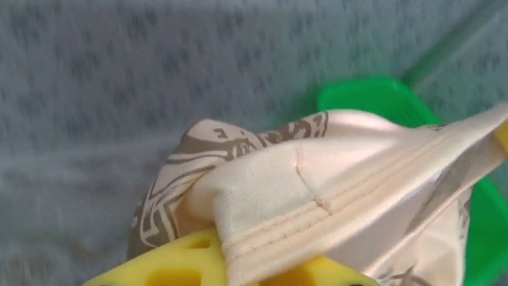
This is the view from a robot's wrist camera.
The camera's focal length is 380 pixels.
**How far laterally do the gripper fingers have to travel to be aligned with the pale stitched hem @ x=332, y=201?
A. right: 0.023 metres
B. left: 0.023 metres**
A

